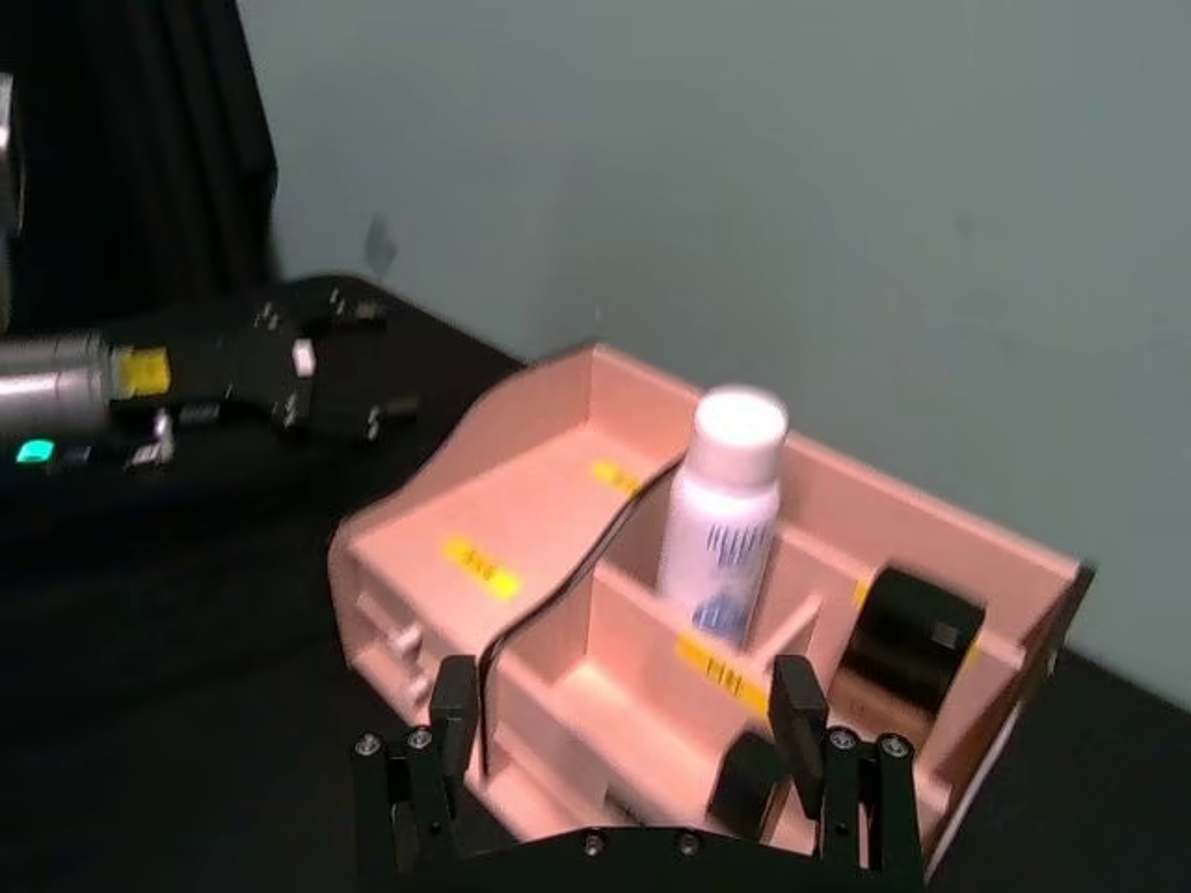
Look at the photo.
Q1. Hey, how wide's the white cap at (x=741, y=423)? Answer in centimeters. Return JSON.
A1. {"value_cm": 3.2}

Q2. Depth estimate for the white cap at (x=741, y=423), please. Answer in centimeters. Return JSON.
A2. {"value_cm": 27.1}

